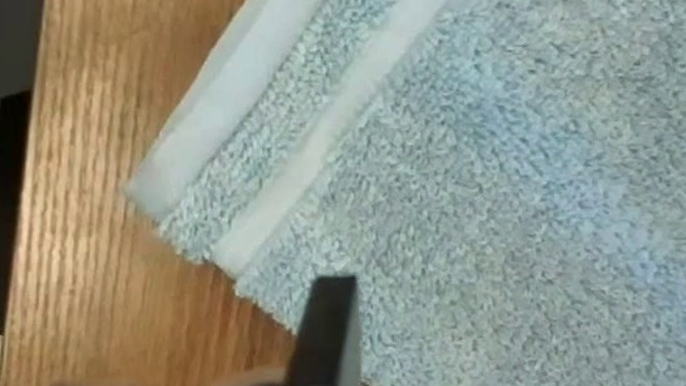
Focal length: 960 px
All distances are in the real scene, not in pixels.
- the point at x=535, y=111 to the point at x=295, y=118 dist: 6.7cm
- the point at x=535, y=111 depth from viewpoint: 26.5cm
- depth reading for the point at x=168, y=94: 27.6cm
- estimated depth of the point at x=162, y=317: 28.8cm
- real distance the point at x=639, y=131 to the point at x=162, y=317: 14.9cm
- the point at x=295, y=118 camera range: 26.6cm
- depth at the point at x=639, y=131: 26.7cm
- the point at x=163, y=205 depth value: 26.8cm
